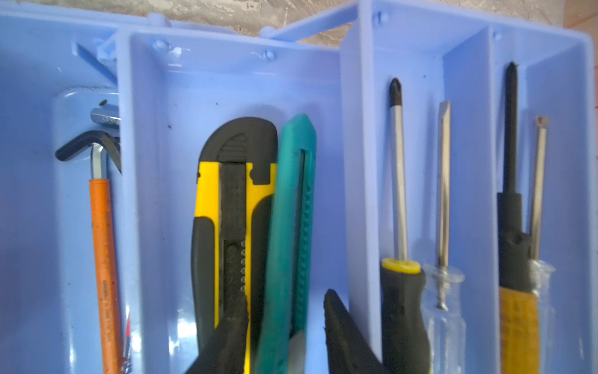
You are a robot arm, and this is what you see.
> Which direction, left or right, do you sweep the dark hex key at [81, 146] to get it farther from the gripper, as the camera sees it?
Left
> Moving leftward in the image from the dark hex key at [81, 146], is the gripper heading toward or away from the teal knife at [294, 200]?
Away from
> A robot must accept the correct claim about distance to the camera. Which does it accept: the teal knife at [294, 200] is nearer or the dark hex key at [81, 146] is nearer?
The teal knife is nearer
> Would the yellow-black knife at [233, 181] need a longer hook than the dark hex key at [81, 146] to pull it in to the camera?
No
